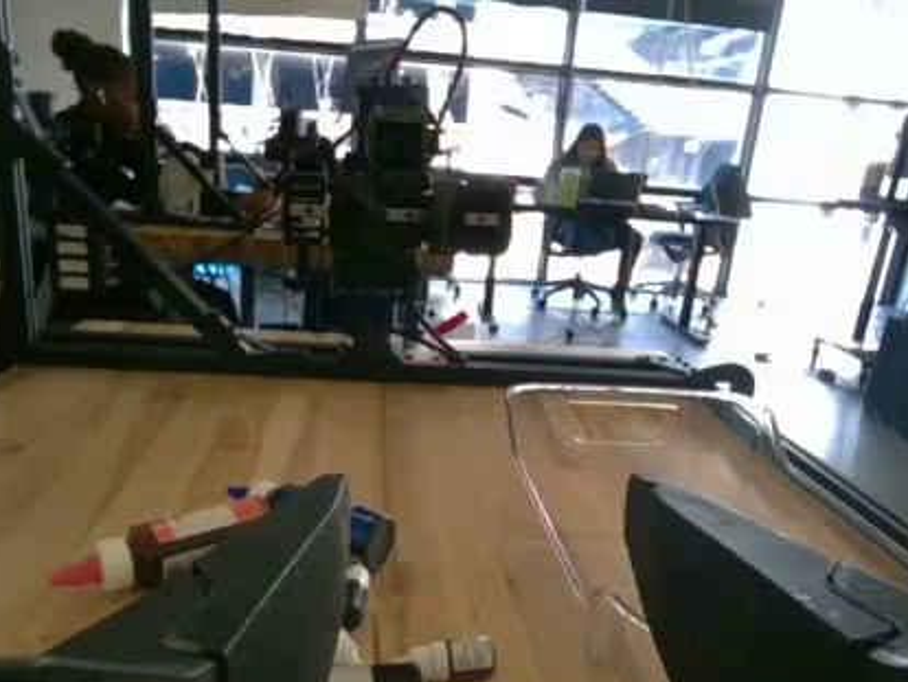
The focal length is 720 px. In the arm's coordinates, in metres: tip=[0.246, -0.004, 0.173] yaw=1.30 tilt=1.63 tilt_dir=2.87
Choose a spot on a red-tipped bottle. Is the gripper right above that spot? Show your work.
Red-tipped bottle: pixel (165, 540)
Going straight down, the gripper lands: below the picture
Gap right in the picture ≈ -0.151 m
Gap up in the picture ≈ 0.248 m
Picture right, in the arm's axes = (cos(yaw), sin(yaw)) = (cos(1.30), sin(1.30)) = (0.267, 0.964)
Picture up, in the arm's axes = (-sin(yaw), cos(yaw)) = (-0.964, 0.267)
Move = gap right × picture right + gap up × picture up = -0.151 × (0.267, 0.964) + 0.248 × (-0.964, 0.267) = (-0.279, -0.079) m
Goal = tip + move = (0.246, -0.004) + (-0.279, -0.079) = (-0.033, -0.083) m
Distance to move = √((-0.279)² + (-0.079)²) = 0.290 m
Lined up (within 0.02 m)? 0.290 ≥ 0.02, so no
